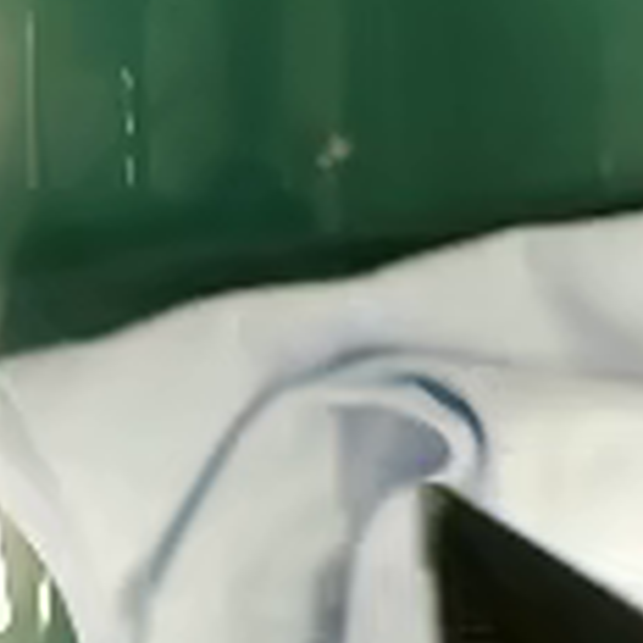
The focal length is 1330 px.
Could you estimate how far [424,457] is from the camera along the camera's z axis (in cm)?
25.0

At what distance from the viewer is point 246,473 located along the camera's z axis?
24.5 cm

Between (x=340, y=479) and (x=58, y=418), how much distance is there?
54 mm

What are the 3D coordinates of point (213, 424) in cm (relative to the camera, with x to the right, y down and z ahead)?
(-2.0, 1.9, 24.3)

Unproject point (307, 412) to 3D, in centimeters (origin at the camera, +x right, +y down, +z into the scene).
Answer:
(-0.3, 1.7, 24.6)

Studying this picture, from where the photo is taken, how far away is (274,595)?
0.837 feet

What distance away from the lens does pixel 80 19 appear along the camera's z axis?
257 mm

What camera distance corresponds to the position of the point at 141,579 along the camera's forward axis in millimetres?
250

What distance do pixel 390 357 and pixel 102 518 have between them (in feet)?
0.20

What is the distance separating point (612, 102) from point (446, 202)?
3.9 cm

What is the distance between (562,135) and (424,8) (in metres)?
0.04

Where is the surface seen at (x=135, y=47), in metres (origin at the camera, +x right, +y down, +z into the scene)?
(-0.036, -0.054, 0.259)

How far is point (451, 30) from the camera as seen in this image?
26.8 centimetres

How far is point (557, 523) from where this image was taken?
254mm

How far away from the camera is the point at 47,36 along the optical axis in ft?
0.84

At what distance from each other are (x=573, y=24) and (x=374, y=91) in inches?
1.66

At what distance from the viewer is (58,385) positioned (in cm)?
23.8
